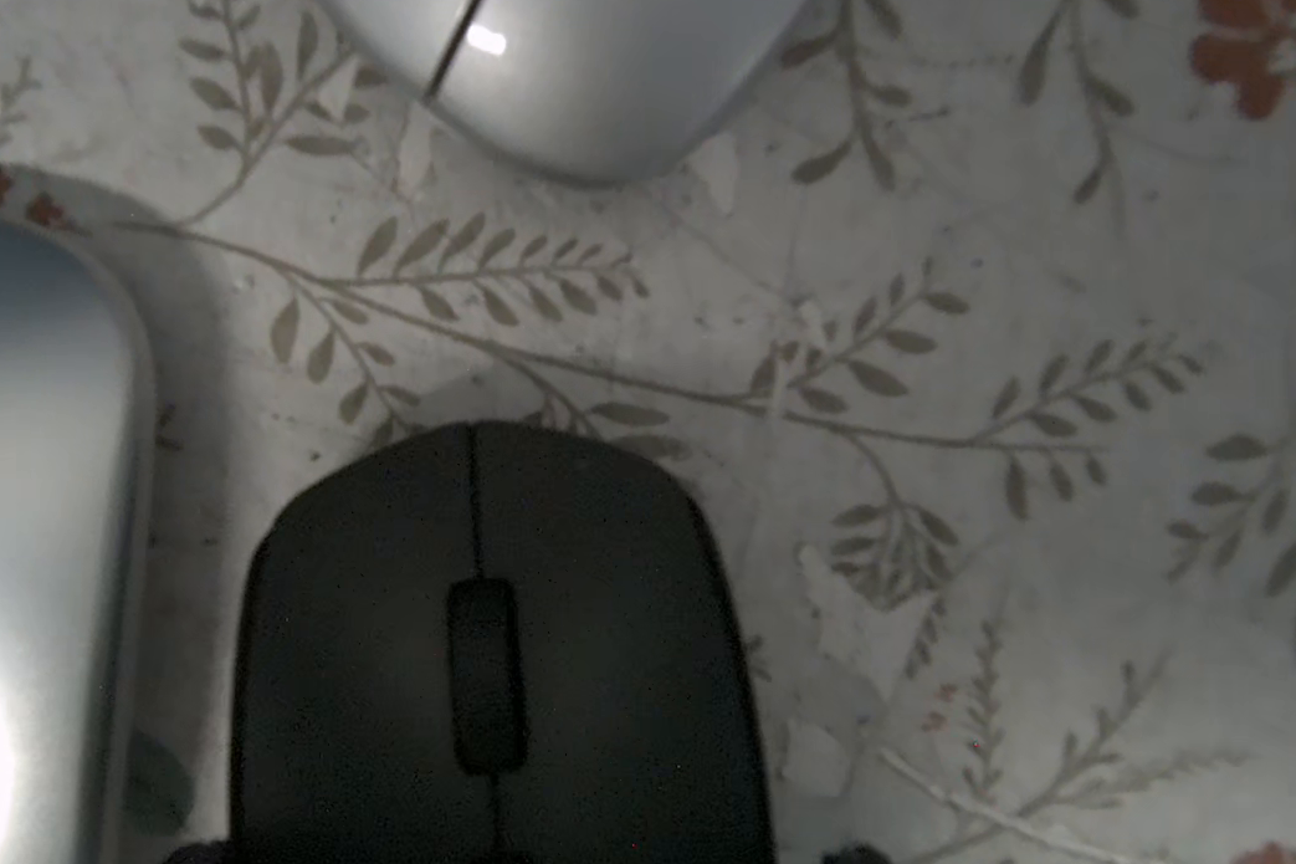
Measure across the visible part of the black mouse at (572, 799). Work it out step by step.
Real size ≈ 5.6 cm
Opposite edges: (231, 799), (767, 799)
Size in the image = 767 - 231 = 536 px
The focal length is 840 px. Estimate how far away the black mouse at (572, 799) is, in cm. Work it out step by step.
Distance = focal length × real size / size in the image = 840 × 5.6 / 536 = 8.8 cm
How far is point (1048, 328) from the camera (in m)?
0.107
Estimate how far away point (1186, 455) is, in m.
0.109
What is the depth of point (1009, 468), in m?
0.109
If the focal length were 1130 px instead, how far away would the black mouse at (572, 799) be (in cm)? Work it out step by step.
Distance = focal length × real size / size in the image = 1130 × 5.6 / 536 = 11.8 cm
